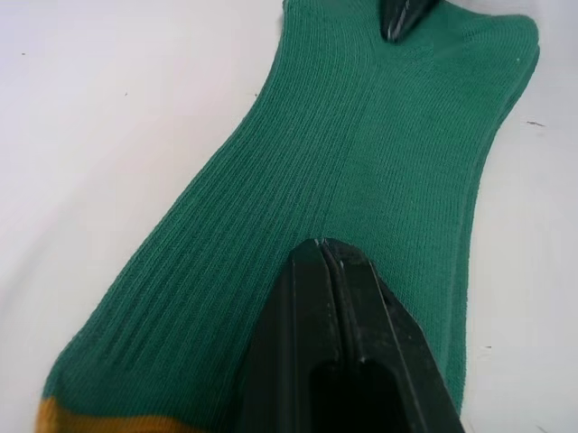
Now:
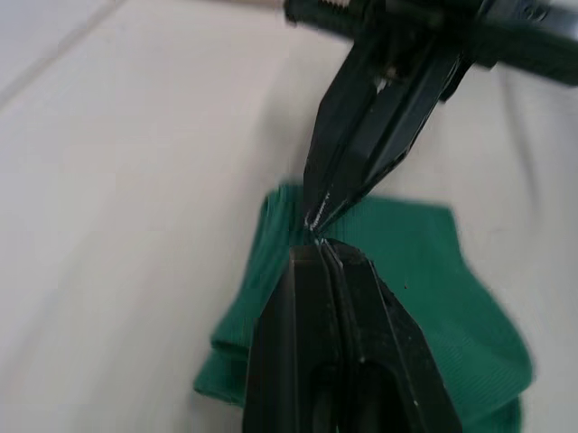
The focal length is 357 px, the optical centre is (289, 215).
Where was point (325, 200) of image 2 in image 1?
moved
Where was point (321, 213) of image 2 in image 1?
moved
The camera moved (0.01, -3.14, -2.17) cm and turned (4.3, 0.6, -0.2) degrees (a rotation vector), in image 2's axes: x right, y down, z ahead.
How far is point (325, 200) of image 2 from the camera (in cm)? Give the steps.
Same point in image 1: it moved, so can't triangulate
Estimated depth ≈ 11.3 cm
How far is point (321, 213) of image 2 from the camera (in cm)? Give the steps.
Same point in image 1: it moved, so can't triangulate
Estimated depth ≈ 11.3 cm
